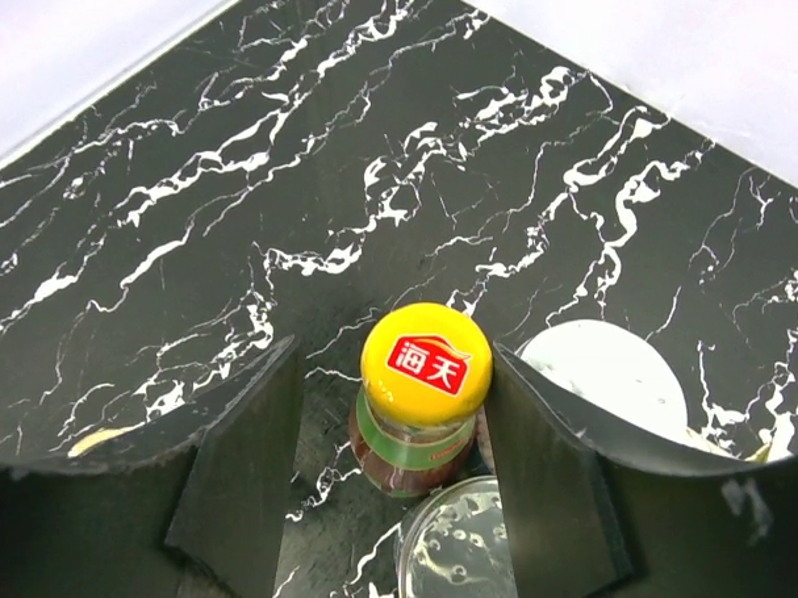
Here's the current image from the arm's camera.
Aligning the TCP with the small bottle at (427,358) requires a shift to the right.
